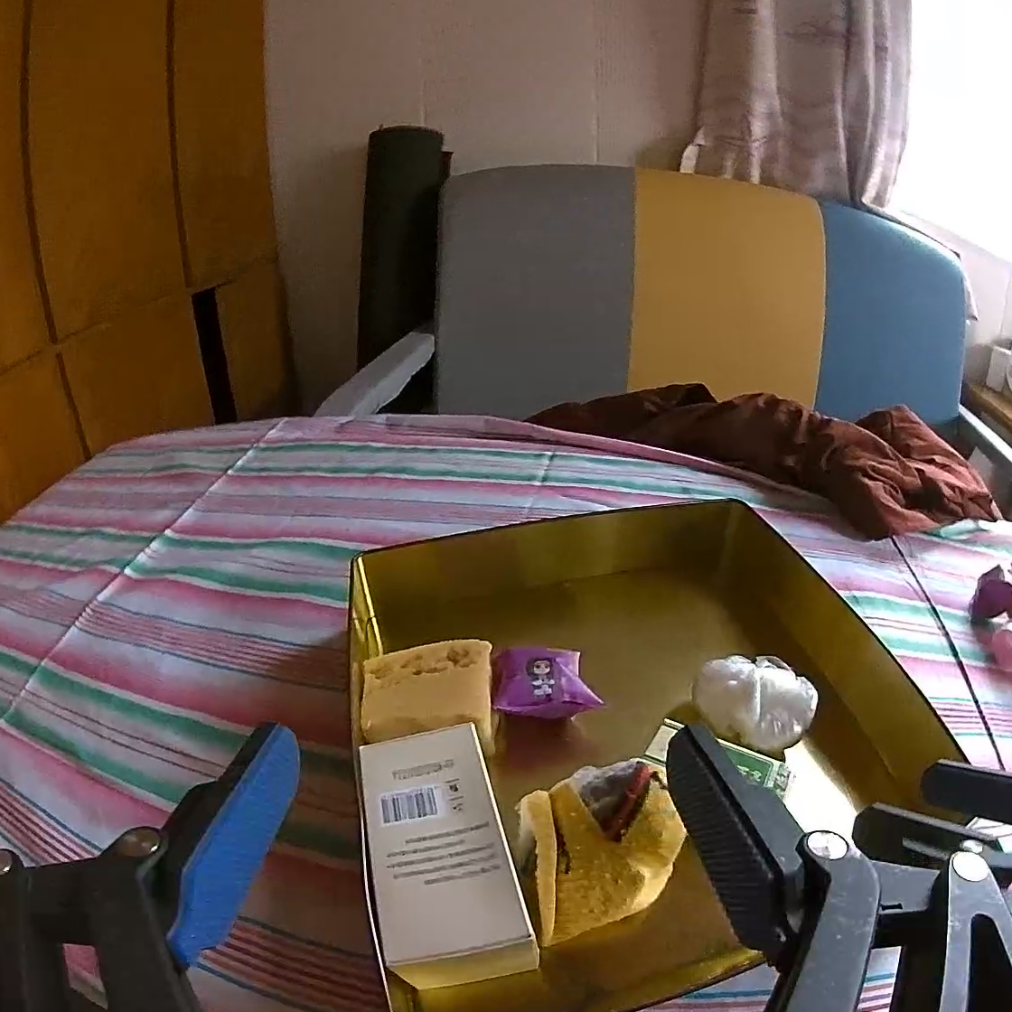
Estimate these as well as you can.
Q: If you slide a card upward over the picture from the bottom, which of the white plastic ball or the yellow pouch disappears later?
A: the white plastic ball
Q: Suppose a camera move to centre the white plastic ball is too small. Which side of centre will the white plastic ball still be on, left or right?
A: right
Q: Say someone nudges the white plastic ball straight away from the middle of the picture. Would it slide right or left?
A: right
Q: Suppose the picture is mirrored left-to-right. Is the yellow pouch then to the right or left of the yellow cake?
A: left
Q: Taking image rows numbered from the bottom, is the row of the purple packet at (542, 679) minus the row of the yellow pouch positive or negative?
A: positive
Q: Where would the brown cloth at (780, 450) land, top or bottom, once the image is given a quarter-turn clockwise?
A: bottom
